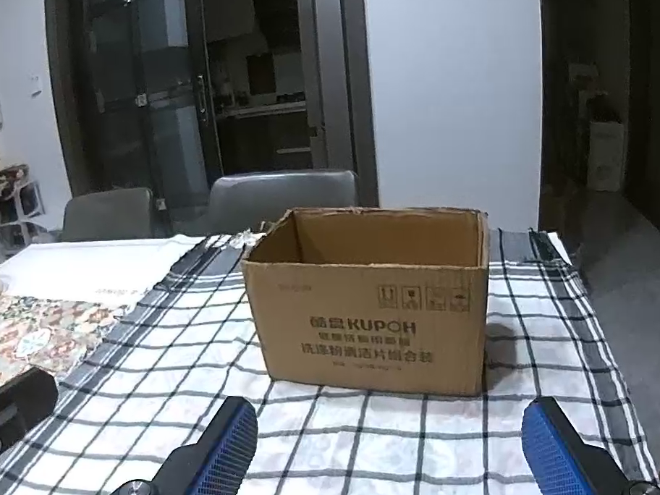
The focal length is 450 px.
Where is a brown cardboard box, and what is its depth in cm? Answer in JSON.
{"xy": [360, 299], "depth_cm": 40.4}
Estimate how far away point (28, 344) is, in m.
0.569
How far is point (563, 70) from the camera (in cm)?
330.7
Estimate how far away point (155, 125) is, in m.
1.728
